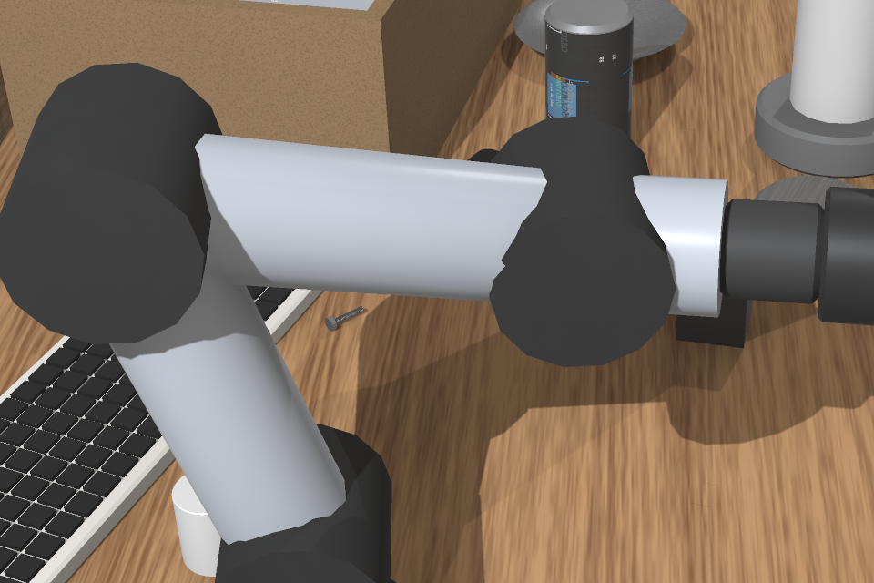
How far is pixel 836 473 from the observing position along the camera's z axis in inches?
38.96

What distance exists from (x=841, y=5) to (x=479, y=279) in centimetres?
56.7

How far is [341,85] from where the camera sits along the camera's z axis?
1.171 m

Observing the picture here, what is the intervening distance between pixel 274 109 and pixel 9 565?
15.91 inches

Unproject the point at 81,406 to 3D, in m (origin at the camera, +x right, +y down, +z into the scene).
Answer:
(-0.222, 0.072, 1.048)

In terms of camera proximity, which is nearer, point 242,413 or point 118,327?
point 118,327

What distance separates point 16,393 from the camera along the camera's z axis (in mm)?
1062

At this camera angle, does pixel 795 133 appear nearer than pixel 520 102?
Yes

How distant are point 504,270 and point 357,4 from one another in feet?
2.161

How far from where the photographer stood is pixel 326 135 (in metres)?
1.198

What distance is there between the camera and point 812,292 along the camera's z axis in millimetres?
761

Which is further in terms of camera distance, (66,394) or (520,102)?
(520,102)

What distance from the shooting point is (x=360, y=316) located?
1.144 metres

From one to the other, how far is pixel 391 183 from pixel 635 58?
0.735 m

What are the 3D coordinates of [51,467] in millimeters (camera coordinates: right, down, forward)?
(-230, 105, 1000)

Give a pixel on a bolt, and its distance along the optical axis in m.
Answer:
[333, 322], 1.126 m

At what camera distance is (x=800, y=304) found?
1.131 meters

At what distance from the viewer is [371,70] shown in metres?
1.157
